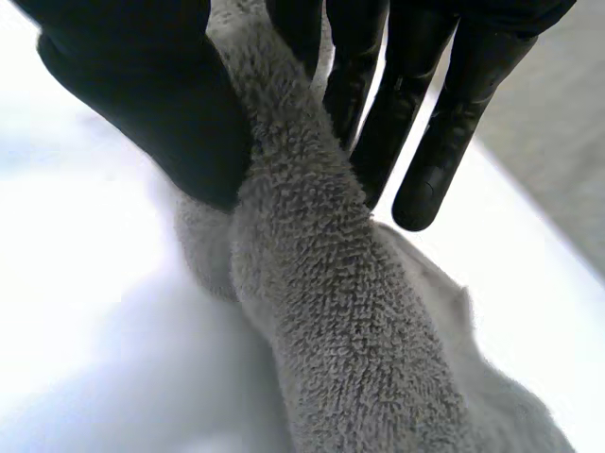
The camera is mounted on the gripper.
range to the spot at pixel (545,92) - 0.63 m
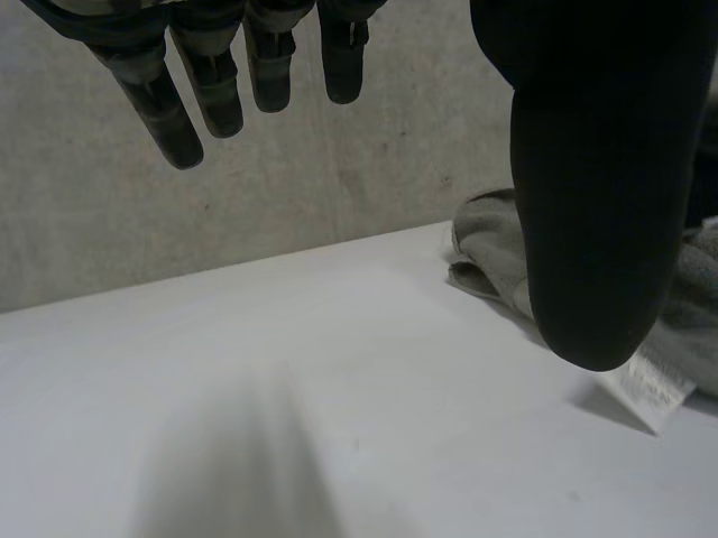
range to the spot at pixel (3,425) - 0.33 m
